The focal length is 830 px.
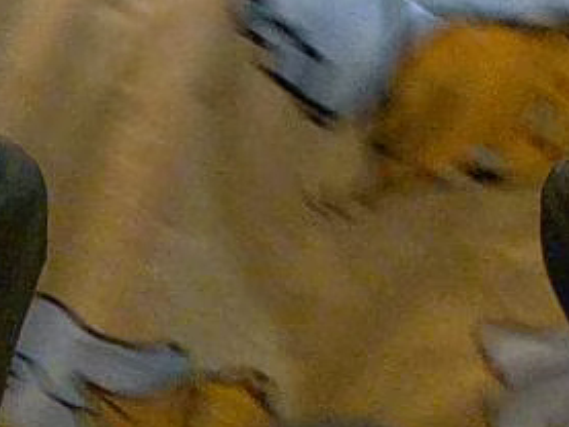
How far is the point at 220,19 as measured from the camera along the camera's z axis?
445 millimetres

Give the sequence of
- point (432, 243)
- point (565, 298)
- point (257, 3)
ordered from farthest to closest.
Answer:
point (432, 243)
point (257, 3)
point (565, 298)

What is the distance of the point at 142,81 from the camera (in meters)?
0.46

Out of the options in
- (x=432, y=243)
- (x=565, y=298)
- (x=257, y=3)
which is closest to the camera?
(x=565, y=298)

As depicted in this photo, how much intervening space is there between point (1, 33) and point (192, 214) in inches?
6.06

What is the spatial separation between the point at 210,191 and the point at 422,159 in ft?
0.41

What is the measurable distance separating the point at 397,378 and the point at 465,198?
0.15m

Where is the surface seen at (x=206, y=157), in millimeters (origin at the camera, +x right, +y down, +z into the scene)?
(-45, -33, 483)

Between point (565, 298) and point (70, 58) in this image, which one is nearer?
point (565, 298)

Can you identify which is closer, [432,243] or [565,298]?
[565,298]

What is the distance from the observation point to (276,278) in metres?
0.54

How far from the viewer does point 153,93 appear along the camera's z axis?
18.26 inches

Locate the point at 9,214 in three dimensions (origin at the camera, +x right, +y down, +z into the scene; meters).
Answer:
(-0.029, 0.000, 0.086)

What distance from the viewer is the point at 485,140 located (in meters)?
0.47

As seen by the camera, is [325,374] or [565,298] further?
[325,374]

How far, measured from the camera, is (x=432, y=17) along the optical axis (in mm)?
446

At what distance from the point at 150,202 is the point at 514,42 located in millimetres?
225

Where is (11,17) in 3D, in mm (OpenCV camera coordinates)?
(-155, -110, 456)

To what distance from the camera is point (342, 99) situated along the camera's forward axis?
465 millimetres

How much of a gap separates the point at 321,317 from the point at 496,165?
15.7 cm

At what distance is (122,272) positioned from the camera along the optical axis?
51.8 cm

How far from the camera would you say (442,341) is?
561mm

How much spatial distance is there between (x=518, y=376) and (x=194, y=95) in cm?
27.7
